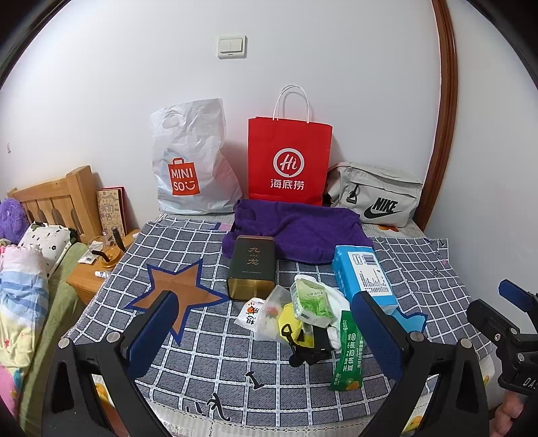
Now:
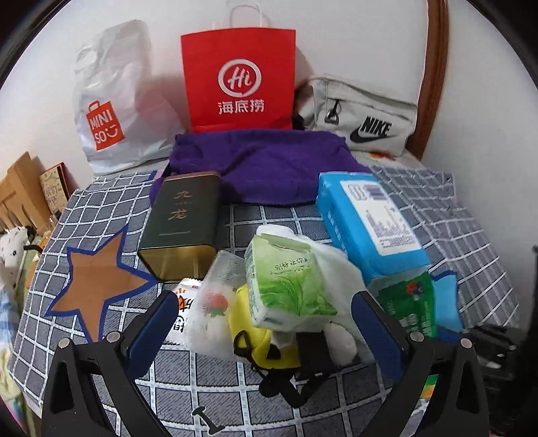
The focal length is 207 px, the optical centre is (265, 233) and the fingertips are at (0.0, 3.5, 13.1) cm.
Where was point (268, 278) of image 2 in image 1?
[304, 298]
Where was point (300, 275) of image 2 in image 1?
[318, 299]
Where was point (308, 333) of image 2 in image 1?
[319, 327]
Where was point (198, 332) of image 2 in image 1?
[261, 325]
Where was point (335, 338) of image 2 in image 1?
[332, 334]
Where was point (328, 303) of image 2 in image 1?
[330, 312]
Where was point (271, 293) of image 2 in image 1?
[305, 303]
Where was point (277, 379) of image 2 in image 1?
[301, 353]
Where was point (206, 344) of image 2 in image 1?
[265, 332]
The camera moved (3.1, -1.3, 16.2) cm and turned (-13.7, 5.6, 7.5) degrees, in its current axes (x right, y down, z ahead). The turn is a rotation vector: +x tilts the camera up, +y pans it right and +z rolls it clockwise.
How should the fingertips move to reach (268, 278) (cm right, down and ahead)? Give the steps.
Match in image 1: (304, 298)
Lens distortion: too large to triangulate
Depth by eye ≈ 13.1 cm
Right of the camera = (x - centre x) * depth / focal length = (268 - 265) * 13.1 / 207 = 0.2 cm
Down from the camera = (y - centre y) * depth / focal length = (278 - 233) * 13.1 / 207 = 2.8 cm
From the fingertips = (right, down, depth) - fingertips = (0.2, 2.8, 13.1) - (0.0, 3.5, 13.1) = (0.2, -0.7, 0.0) cm
Between the fingers? yes
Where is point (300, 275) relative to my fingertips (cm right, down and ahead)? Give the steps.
Match in image 1: (318, 299)
Lens distortion: too large to triangulate
Depth by eye ≈ 13.8 cm
Right of the camera = (x - centre x) * depth / focal length = (300 - 265) * 13.8 / 207 = 2.3 cm
Down from the camera = (y - centre y) * depth / focal length = (275 - 233) * 13.8 / 207 = 2.8 cm
From the fingertips = (right, down, depth) - fingertips = (2.3, 2.8, 13.8) - (0.0, 3.5, 13.1) = (2.3, -0.7, 0.7) cm
Between the fingers? maybe
